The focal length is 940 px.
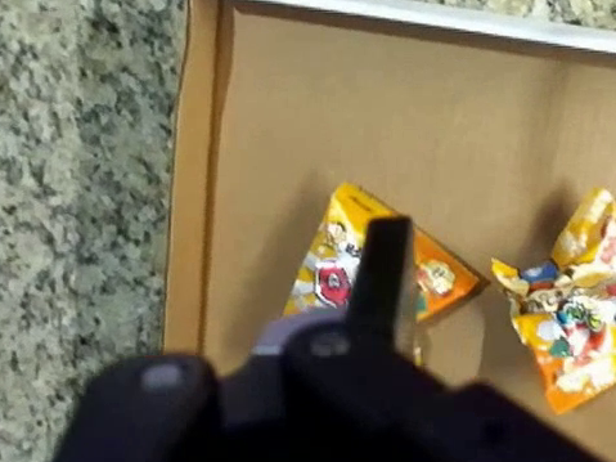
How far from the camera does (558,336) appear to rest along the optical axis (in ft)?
1.67

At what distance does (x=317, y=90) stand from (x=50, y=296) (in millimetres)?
203

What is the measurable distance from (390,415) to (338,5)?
1.272 ft

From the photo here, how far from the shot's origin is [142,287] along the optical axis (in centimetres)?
57.9

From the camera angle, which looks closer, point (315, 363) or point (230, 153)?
point (315, 363)

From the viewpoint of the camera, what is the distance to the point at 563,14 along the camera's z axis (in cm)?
47.7

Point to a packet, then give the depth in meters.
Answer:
(327,263), 0.517 meters

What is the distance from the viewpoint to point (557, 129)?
49.6 cm

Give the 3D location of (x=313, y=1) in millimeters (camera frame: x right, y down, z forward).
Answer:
(3, -113, 466)

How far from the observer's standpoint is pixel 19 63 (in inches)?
21.50

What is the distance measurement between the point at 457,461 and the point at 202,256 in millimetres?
473

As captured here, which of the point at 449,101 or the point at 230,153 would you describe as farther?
the point at 230,153

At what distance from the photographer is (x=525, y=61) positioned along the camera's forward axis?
1.595 feet

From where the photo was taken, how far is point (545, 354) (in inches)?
20.17

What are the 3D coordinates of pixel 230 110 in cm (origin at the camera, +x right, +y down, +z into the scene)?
(-4.1, -6.6, 52.9)

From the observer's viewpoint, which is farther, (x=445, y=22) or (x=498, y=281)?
(x=498, y=281)

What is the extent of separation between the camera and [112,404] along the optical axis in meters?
0.11

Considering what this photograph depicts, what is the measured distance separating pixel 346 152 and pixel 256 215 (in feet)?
0.21
